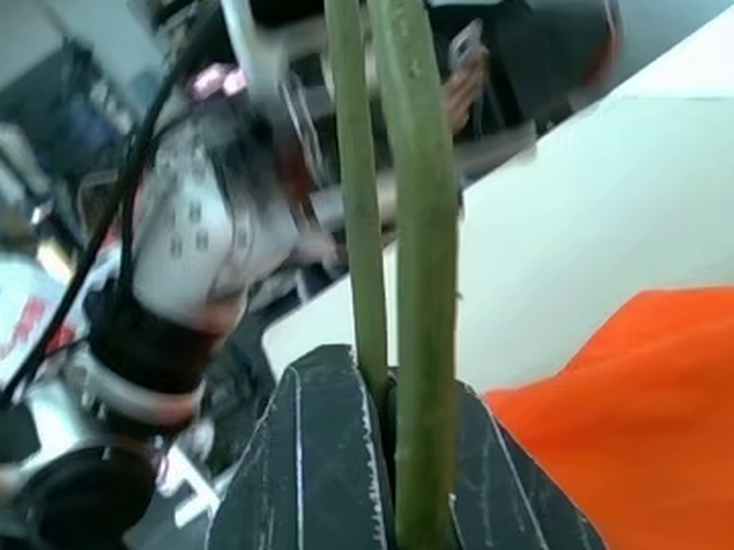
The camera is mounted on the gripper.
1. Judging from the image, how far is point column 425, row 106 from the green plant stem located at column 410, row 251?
approximately 11 mm
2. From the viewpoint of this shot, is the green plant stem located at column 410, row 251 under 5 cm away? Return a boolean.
false
